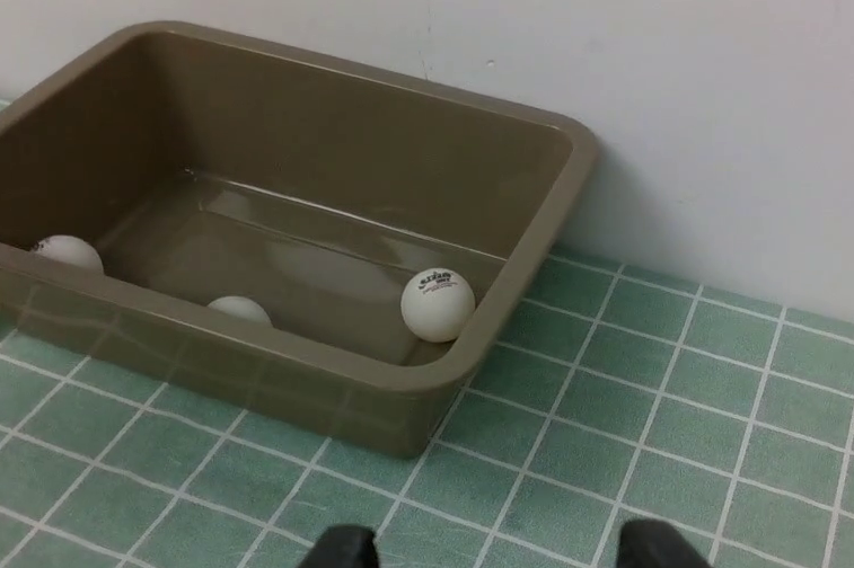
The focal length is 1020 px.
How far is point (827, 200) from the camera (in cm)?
54.4
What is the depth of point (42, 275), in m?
0.46
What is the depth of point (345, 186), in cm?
64.4
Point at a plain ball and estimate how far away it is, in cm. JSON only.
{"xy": [437, 302], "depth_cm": 53.8}
